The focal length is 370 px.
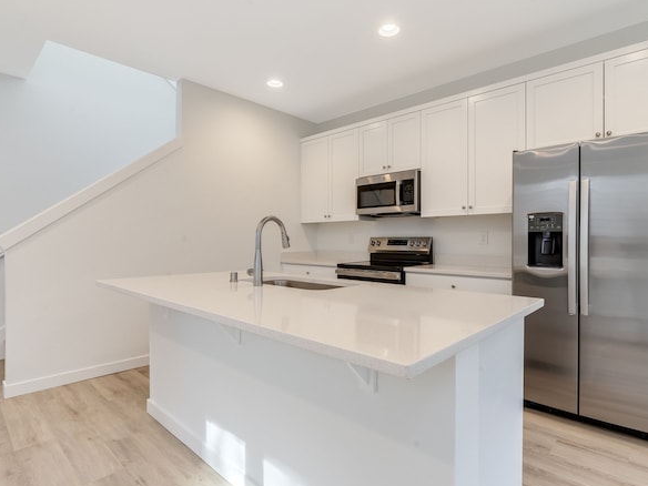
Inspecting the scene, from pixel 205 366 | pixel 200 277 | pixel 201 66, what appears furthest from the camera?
pixel 201 66

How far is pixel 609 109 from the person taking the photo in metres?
2.38

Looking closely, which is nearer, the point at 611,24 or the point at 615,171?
the point at 615,171

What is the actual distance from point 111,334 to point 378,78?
327 cm

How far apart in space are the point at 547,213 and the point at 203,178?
9.71 feet

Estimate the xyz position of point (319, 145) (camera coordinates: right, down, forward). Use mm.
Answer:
(-60, -1146, 4328)

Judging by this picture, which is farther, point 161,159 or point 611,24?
point 161,159

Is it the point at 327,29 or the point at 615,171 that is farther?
the point at 327,29

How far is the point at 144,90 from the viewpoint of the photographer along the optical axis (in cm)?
426

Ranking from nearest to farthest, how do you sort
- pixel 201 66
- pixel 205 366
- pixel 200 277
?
pixel 205 366, pixel 200 277, pixel 201 66

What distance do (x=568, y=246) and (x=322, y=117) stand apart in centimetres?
319

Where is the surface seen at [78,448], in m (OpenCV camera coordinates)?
(-1.32, 1.10, 1.97)

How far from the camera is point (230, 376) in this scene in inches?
68.8

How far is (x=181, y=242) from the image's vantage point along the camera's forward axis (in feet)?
11.5

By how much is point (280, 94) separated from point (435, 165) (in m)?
1.77

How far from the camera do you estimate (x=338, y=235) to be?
454 cm

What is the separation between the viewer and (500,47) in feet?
9.34

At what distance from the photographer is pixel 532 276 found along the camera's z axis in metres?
2.38

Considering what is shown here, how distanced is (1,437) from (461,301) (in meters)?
2.60

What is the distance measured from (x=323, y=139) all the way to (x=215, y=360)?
3068 millimetres

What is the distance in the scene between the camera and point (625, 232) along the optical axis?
2.05m

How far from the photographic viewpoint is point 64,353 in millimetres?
2875

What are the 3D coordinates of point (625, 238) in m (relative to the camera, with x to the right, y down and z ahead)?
(1.69, -0.03, 2.05)
